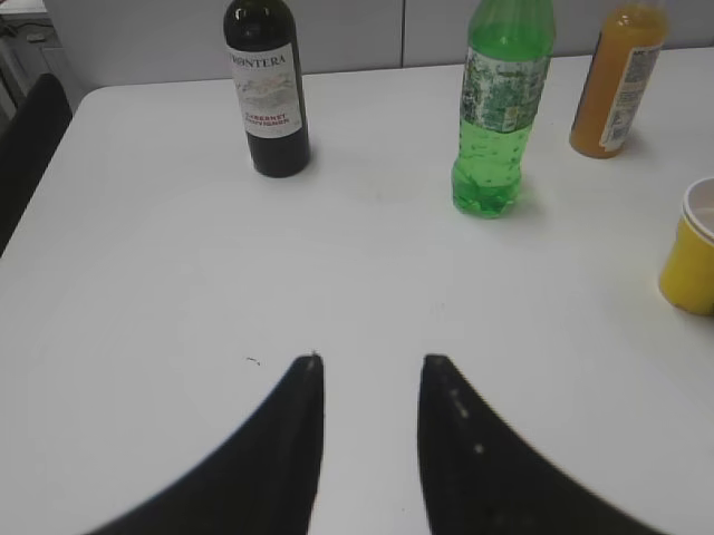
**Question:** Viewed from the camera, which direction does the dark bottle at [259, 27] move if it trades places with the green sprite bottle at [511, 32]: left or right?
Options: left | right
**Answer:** right

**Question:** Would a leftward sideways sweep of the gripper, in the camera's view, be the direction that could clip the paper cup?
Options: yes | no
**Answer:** no

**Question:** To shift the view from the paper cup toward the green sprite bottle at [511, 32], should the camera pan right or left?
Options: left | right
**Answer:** left

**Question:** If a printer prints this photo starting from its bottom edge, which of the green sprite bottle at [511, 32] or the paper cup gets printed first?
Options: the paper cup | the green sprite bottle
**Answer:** the paper cup

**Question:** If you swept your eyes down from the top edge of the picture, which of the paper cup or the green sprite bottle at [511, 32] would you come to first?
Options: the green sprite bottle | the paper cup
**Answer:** the green sprite bottle

